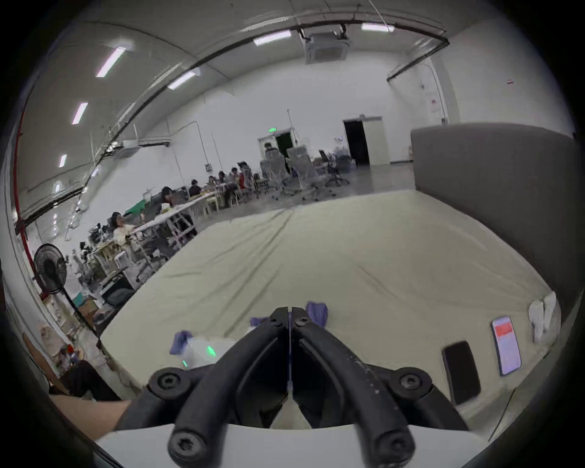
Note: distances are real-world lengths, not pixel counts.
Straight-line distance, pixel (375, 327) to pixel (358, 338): 0.053 m.
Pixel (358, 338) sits 0.347 m from the camera.
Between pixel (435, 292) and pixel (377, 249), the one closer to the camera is pixel (435, 292).
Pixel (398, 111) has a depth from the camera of 4.425 m.
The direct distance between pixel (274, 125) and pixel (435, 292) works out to 7.087 m.
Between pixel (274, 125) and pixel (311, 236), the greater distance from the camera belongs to pixel (274, 125).
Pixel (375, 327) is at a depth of 0.359 m.
